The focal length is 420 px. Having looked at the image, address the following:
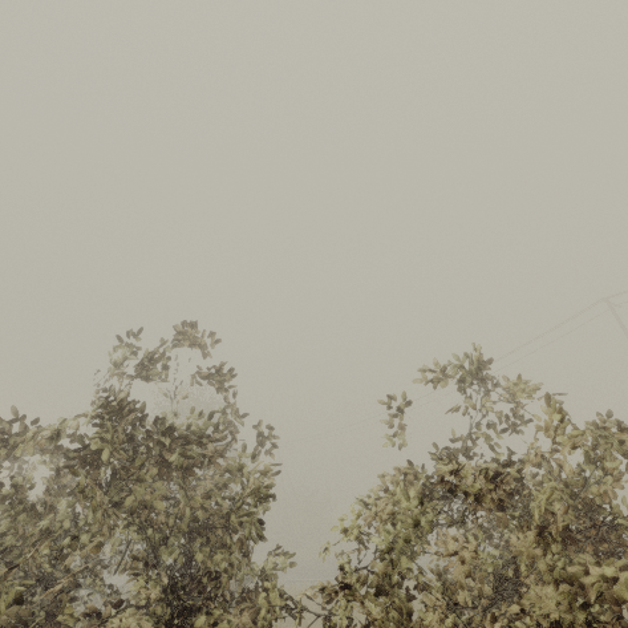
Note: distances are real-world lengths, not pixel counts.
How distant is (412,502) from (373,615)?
82cm

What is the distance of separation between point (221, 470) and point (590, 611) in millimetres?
4186

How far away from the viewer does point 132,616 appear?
12.8 feet

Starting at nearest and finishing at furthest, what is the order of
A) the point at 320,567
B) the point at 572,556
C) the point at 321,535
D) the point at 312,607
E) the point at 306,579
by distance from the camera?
1. the point at 572,556
2. the point at 312,607
3. the point at 306,579
4. the point at 320,567
5. the point at 321,535

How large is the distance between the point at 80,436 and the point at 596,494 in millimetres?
5551

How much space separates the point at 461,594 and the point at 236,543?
3058 mm

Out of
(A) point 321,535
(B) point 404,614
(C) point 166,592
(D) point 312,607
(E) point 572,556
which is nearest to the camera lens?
(E) point 572,556

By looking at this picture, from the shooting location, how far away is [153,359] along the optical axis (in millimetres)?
6340

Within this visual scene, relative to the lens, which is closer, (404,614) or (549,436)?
(549,436)

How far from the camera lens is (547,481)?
4.46 meters

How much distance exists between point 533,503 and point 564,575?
42.4 inches

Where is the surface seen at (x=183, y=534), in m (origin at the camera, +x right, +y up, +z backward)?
(-1.76, -2.96, -5.56)

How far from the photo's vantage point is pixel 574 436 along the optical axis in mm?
3570

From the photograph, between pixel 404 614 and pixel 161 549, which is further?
pixel 161 549

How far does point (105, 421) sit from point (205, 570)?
253 centimetres

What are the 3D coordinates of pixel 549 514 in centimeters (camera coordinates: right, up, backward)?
(190, -167, -373)

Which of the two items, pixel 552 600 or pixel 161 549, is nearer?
pixel 552 600

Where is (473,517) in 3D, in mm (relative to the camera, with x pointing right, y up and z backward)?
(1165, -1540, -3347)

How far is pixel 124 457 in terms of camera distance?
5.02 metres
